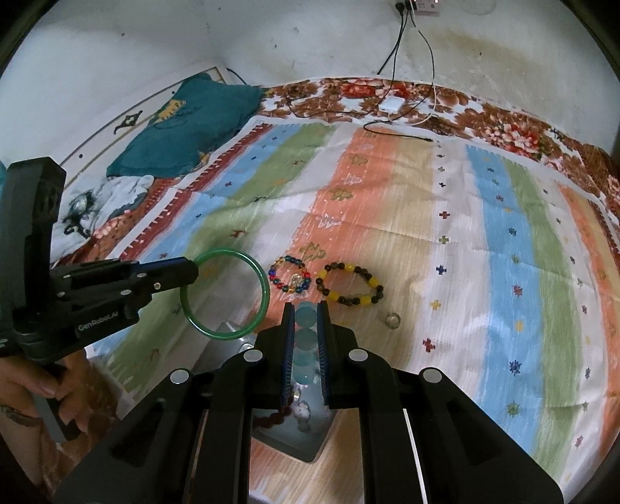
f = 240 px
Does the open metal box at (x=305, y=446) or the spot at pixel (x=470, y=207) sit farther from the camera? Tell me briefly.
The spot at pixel (x=470, y=207), by depth.
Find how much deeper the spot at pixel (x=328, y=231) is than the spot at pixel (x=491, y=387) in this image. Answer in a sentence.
The spot at pixel (x=328, y=231) is farther by 19.3 centimeters.
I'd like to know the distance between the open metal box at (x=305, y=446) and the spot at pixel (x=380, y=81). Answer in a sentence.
It's about 109.7 centimeters.
